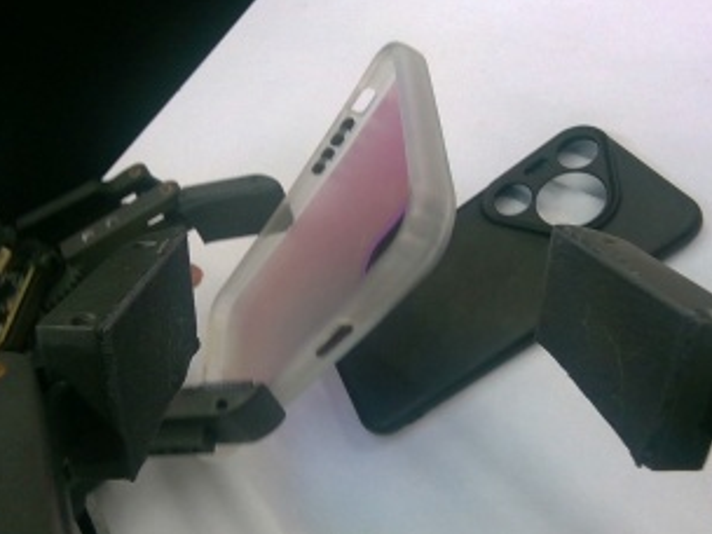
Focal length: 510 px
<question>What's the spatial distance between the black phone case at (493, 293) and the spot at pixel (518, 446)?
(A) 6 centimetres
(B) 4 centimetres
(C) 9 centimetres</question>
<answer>(A) 6 centimetres</answer>
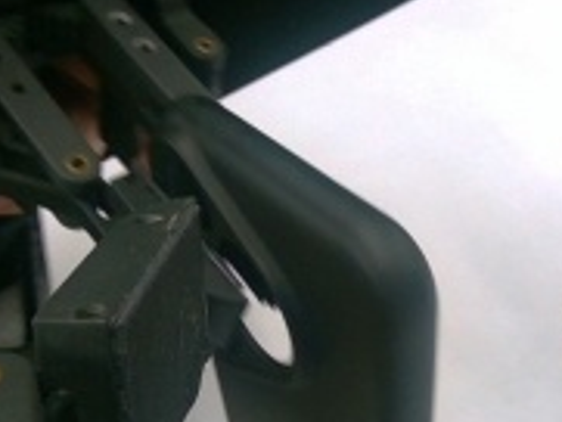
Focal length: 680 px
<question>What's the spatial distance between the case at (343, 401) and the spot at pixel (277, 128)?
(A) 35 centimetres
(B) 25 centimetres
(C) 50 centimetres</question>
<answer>(A) 35 centimetres</answer>
